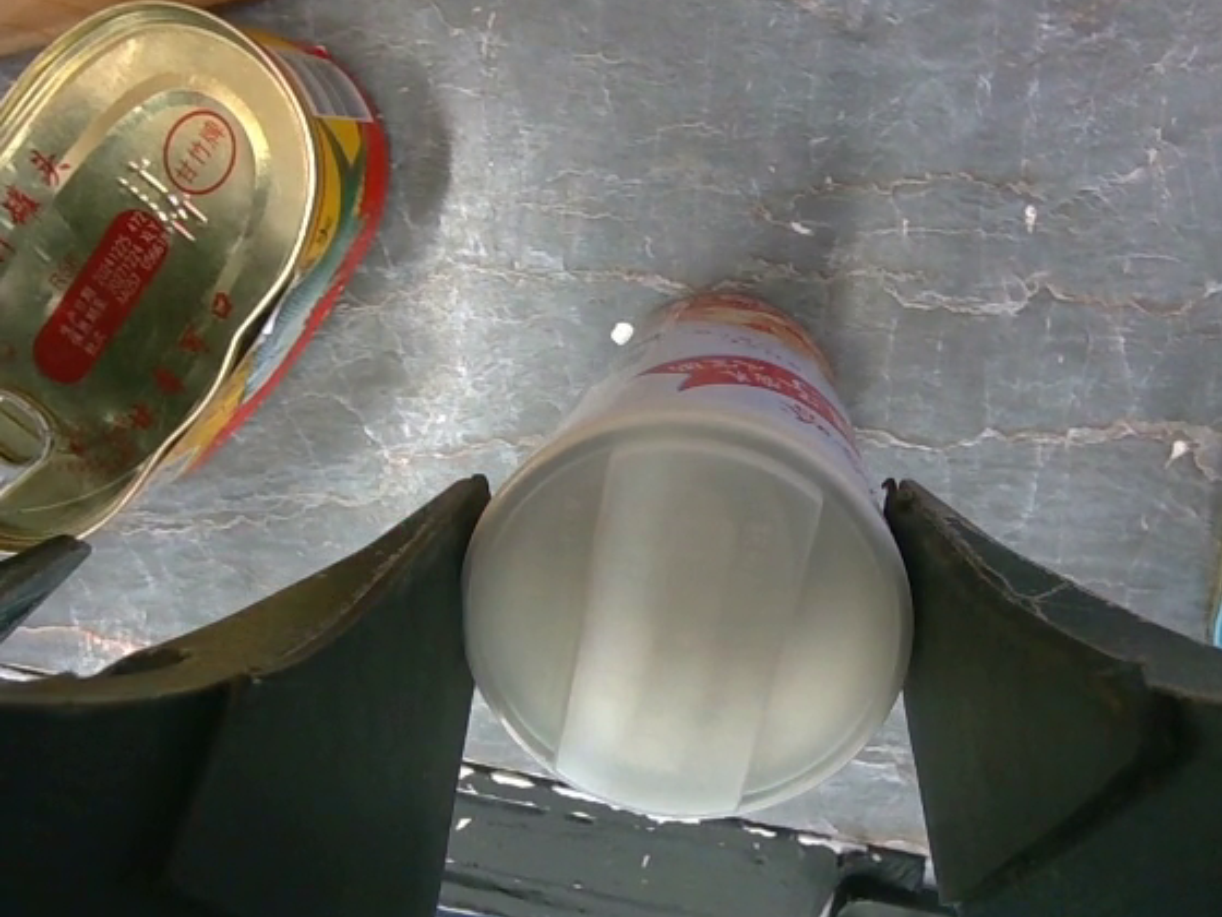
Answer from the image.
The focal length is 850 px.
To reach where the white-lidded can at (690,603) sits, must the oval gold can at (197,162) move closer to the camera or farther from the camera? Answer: closer
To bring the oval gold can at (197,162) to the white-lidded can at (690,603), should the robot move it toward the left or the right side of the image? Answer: right
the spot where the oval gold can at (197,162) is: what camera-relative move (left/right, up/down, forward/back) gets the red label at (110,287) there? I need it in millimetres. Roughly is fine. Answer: right: 26, up: 26, back: 10
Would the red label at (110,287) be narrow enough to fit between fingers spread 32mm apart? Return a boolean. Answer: True
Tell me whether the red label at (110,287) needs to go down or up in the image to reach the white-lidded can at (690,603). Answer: down
